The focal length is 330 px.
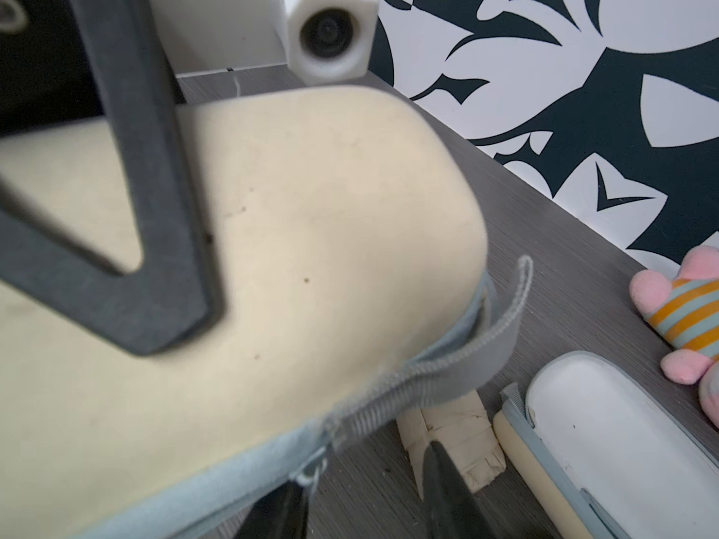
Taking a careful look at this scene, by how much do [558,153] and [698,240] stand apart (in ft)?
0.68

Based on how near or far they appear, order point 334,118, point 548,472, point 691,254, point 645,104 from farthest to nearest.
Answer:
point 645,104
point 691,254
point 548,472
point 334,118

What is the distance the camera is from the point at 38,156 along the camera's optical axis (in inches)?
3.13

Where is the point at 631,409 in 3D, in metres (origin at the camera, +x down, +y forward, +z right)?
(0.111, 0.265, 0.231)

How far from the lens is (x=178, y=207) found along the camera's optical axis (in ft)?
0.24

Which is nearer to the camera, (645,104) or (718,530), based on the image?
(718,530)

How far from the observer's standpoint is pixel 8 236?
6.7 centimetres

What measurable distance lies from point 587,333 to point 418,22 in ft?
1.84

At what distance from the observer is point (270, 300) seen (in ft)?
0.25

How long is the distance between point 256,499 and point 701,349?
0.42 m

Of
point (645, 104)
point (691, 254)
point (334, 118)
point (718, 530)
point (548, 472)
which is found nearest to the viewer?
point (334, 118)

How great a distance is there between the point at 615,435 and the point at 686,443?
2.61 inches

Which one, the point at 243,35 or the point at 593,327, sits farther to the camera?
the point at 593,327

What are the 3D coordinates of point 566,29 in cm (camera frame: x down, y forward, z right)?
(-30.3, 42.7, 28.1)

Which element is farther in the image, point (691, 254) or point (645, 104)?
point (645, 104)

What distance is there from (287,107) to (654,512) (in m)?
0.35

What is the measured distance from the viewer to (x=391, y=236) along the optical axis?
0.08 meters

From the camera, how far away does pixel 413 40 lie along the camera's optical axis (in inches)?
24.02

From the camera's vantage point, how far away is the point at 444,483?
0.07 metres

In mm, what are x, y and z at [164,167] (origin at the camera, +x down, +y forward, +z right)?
(-21, 74, -42)

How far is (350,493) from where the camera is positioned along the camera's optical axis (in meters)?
0.22

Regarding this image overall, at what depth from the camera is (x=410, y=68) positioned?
0.64 metres

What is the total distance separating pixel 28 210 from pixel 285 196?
0.05 metres
